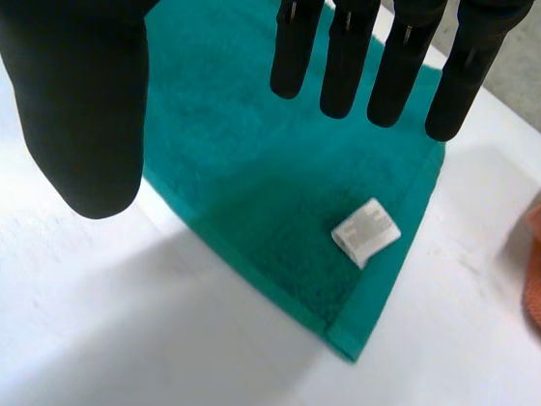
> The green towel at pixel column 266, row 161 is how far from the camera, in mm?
Approximately 223 millimeters
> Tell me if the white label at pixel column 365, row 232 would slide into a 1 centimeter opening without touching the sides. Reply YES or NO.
NO
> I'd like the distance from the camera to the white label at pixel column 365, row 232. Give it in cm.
Approximately 21.1 centimeters
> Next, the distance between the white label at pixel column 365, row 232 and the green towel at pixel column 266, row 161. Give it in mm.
Approximately 70 millimeters
